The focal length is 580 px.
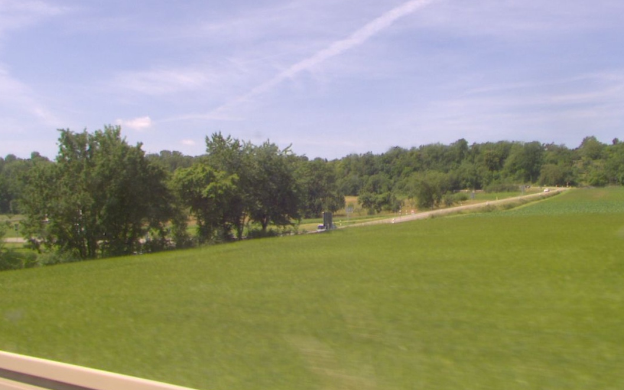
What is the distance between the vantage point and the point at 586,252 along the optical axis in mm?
30458

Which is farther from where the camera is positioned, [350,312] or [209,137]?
[209,137]

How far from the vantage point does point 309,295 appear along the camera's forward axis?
1974cm

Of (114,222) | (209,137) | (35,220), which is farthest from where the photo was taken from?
(209,137)

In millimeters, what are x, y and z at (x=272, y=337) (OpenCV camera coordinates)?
(-905, 3131, 13075)

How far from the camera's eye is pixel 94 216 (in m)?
41.7

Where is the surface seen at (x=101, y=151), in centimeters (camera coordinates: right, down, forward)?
(-1547, -306, 4281)

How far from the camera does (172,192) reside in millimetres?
46607

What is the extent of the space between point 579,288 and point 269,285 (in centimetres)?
1117

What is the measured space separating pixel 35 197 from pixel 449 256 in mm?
28591

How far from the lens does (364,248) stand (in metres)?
39.7

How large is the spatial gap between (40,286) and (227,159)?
31.3 metres

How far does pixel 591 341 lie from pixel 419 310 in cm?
488

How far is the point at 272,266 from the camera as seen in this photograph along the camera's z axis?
3105 cm

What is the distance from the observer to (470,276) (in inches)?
911

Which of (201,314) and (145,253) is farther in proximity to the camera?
(145,253)

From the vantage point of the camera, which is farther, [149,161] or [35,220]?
[149,161]

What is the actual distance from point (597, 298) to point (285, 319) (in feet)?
30.5

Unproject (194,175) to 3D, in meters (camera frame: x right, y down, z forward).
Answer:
(-10.56, -1.62, 52.03)

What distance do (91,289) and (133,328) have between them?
391 inches

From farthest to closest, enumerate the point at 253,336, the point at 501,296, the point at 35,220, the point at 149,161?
1. the point at 149,161
2. the point at 35,220
3. the point at 501,296
4. the point at 253,336

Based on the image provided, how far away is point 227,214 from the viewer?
55990 mm

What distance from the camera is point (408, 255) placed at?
33.2 meters
